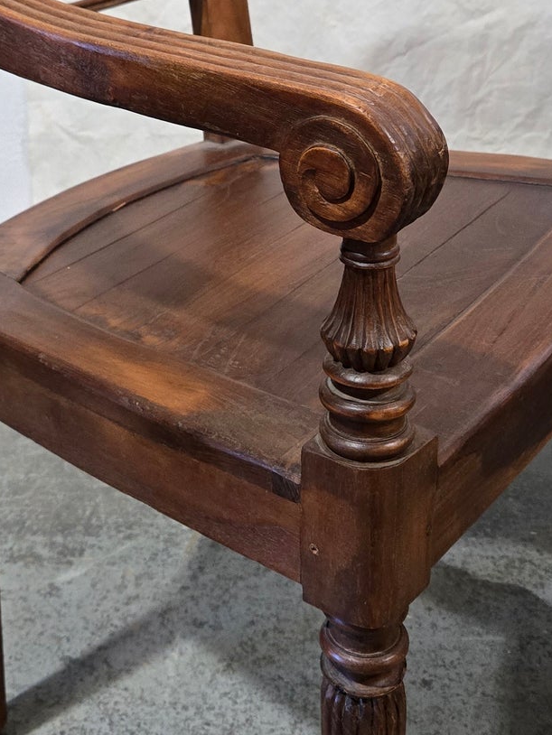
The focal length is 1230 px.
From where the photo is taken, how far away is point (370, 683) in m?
0.75

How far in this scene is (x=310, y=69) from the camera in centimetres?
61

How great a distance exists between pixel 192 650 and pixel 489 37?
3.23 feet

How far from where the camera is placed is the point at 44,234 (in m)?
1.04

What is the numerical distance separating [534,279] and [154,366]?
30cm

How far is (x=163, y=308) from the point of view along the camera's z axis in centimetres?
92

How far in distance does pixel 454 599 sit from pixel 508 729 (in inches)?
7.6

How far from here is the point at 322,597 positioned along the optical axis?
0.74 metres

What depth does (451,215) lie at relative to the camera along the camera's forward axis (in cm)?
107

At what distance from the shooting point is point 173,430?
777 mm

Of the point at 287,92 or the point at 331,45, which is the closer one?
the point at 287,92

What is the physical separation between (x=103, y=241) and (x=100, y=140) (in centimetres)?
88

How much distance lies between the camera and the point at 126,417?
0.81 meters

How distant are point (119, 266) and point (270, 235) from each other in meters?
0.14

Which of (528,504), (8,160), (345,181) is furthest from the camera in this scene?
(8,160)

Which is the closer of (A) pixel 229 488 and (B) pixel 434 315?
(A) pixel 229 488

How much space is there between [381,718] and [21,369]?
34 cm

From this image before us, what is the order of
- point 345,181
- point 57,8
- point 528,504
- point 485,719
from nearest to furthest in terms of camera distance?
point 345,181
point 57,8
point 485,719
point 528,504

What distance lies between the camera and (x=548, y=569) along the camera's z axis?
55.9 inches

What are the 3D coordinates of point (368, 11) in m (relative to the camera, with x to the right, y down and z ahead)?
(0.13, -0.52, 1.75)

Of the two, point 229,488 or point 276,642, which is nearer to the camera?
point 229,488

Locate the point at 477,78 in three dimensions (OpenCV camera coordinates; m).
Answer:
(0.30, -0.43, 1.79)

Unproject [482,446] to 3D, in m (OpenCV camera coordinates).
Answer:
(0.13, 0.05, 0.77)
